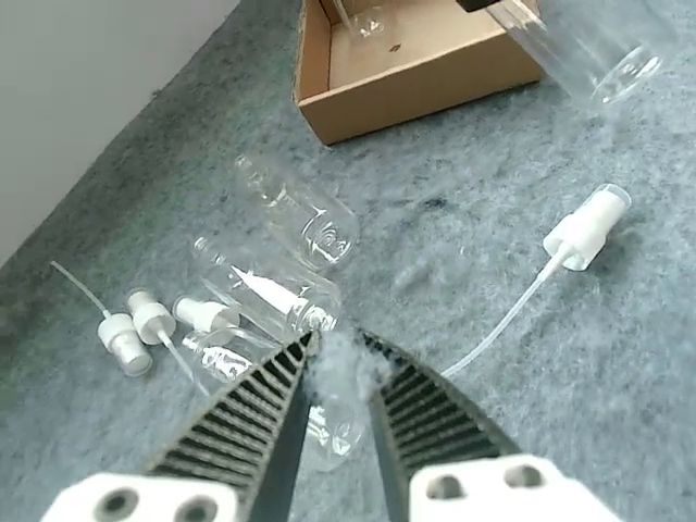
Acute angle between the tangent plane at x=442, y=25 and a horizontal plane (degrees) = 0
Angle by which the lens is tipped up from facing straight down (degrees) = 38
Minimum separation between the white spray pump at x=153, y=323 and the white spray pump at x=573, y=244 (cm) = 15.5
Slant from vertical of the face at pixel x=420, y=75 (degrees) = 1
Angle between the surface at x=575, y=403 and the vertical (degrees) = 90
